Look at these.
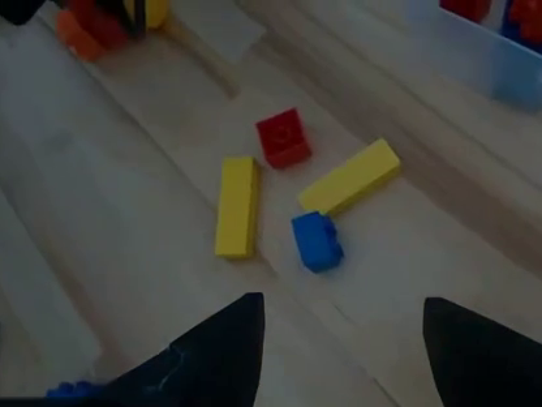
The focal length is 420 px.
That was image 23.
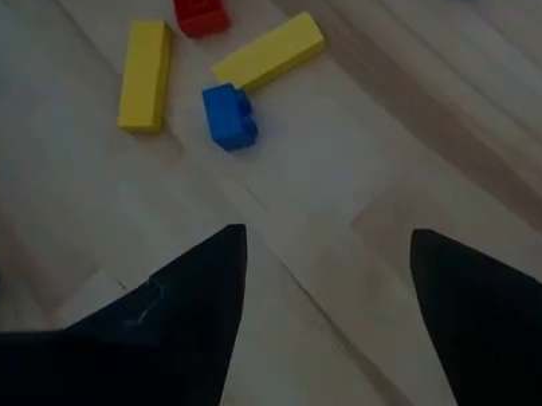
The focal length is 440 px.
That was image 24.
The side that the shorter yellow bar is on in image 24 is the left.
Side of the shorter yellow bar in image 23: right.
